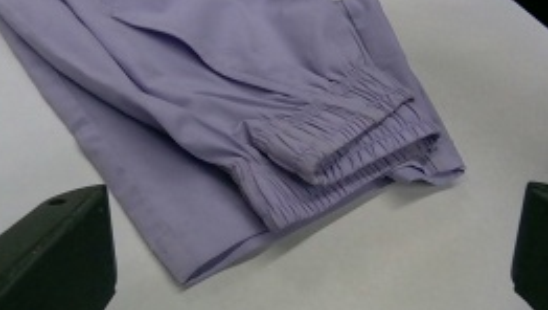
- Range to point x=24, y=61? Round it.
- approximately 23 cm
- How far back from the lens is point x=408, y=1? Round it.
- approximately 43 cm
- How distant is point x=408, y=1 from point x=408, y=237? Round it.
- approximately 27 cm
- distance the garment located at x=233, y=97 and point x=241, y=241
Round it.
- approximately 9 cm
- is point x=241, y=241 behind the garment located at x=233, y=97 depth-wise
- no
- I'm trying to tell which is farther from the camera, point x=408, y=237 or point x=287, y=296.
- point x=408, y=237
